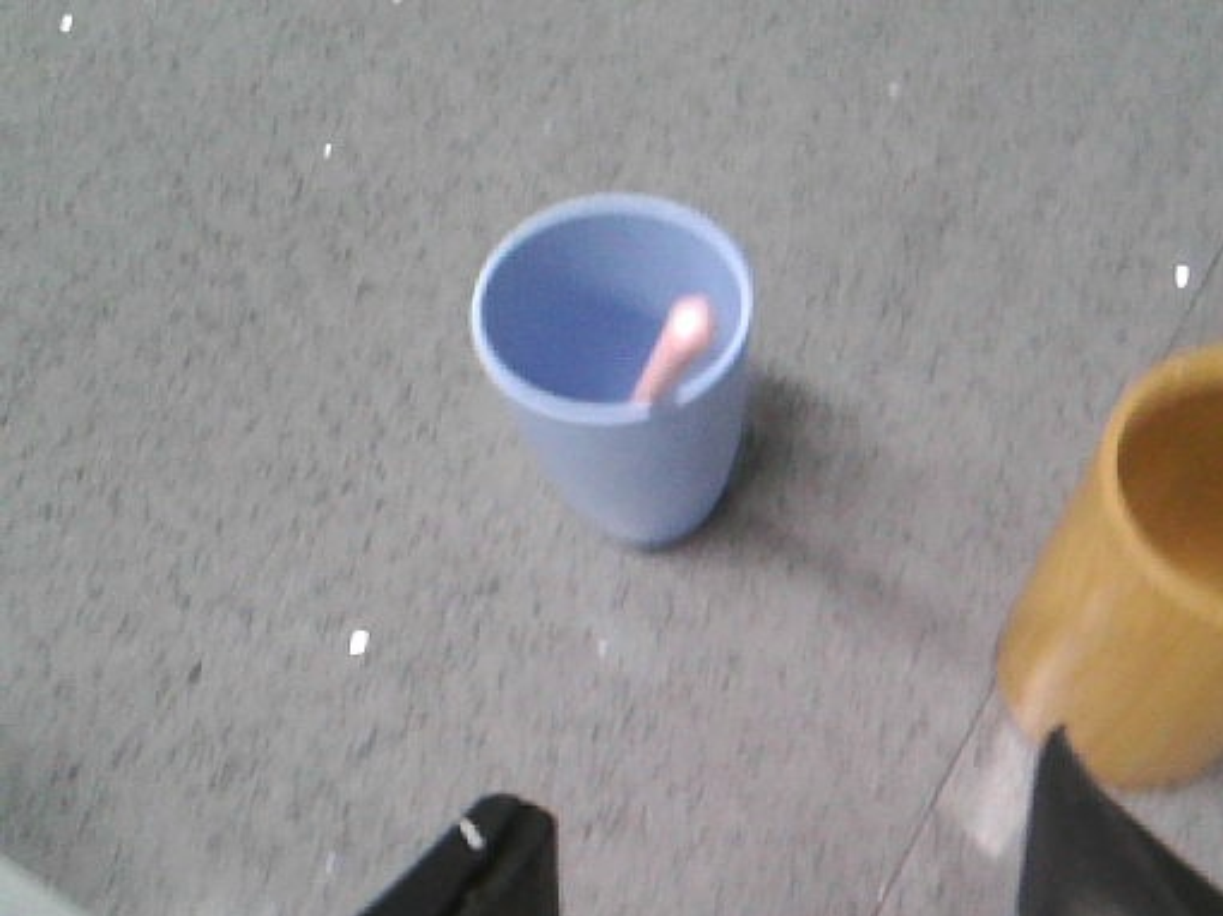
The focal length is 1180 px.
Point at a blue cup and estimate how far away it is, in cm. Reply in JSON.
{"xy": [579, 288], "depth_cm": 36.4}
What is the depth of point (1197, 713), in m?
0.306
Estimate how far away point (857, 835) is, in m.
0.370
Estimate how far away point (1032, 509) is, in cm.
42.2
